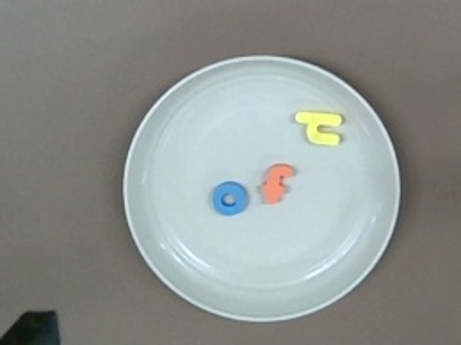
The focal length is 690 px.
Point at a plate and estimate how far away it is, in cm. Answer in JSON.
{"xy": [260, 171], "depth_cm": 51.2}
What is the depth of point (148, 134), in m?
0.491
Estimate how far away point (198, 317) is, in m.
0.534
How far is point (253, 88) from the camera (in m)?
0.501
